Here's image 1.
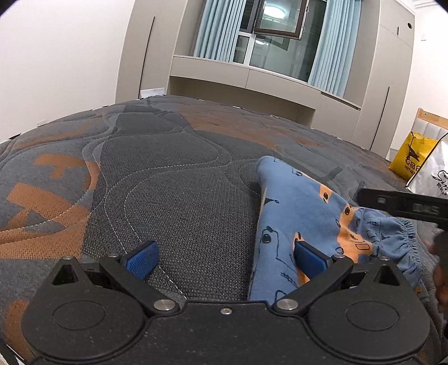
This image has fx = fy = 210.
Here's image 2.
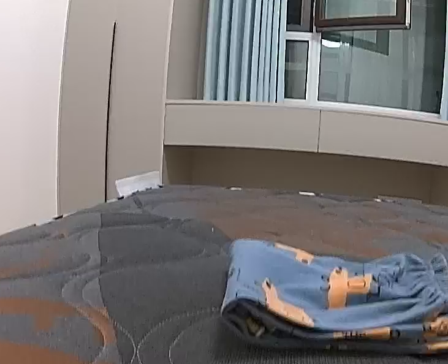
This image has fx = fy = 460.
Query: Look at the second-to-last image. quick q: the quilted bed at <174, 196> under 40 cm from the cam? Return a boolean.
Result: True
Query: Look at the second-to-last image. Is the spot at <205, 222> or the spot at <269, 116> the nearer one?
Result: The spot at <205, 222>
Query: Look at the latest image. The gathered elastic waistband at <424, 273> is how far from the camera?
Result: 39.9 cm
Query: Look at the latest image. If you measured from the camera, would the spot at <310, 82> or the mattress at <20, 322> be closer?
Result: The mattress at <20, 322>
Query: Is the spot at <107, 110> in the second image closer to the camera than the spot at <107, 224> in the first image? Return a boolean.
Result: False
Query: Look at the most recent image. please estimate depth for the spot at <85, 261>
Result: 57.2 cm
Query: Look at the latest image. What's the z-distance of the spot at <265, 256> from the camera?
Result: 42.0 cm
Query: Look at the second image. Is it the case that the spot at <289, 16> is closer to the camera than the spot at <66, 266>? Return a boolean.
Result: False
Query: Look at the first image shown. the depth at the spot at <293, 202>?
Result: 18.4 cm
